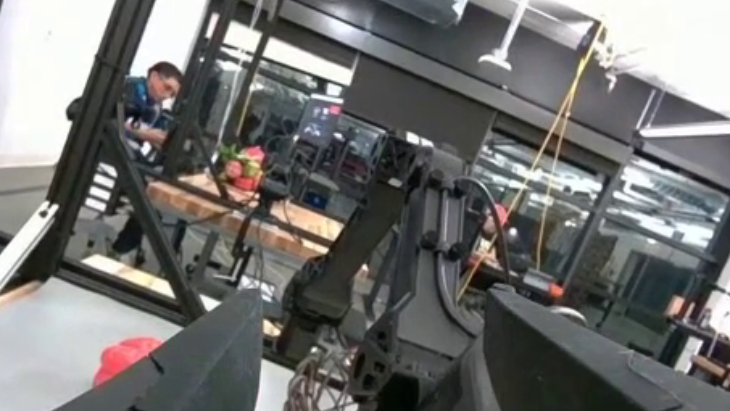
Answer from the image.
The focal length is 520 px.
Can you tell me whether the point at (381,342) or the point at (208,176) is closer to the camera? The point at (381,342)
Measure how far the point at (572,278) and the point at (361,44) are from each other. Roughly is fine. 2.9 m
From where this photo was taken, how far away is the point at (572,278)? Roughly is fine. 5.0 m
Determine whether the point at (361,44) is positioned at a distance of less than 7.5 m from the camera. Yes
